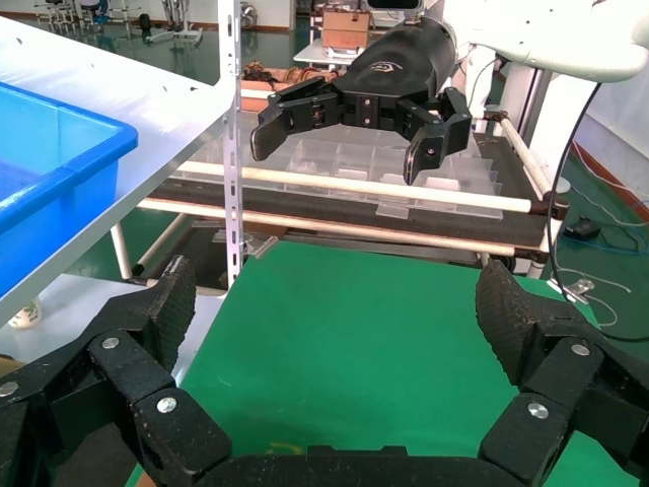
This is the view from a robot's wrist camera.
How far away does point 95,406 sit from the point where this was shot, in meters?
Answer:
Its depth is about 0.101 meters.
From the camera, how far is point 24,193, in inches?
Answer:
Estimated at 10.4 inches.
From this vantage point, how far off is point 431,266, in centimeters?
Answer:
84.3 centimeters, roughly.
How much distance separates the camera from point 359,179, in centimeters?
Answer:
Roughly 114.8 centimeters from the viewpoint.
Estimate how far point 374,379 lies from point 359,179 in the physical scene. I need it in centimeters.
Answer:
Close to 65.3 centimeters.
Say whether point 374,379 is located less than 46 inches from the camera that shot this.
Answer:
Yes.
